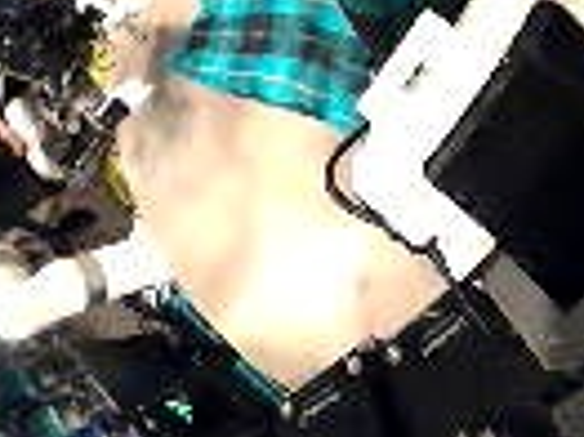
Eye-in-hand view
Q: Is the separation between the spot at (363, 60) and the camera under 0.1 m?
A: no
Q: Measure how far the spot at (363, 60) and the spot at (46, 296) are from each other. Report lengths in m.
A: approximately 0.542 m
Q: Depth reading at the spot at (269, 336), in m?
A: approximately 0.421 m
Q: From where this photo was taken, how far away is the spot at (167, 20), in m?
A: approximately 0.390 m
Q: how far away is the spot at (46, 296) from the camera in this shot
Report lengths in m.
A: approximately 0.443 m
